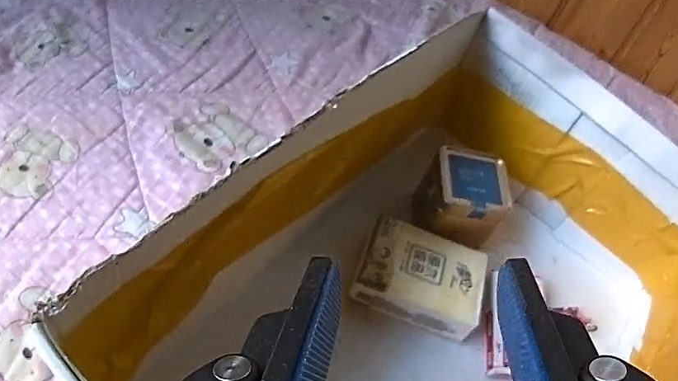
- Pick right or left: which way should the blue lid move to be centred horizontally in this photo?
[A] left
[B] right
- A
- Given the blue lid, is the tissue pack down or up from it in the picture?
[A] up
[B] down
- B
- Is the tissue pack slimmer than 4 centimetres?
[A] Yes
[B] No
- B
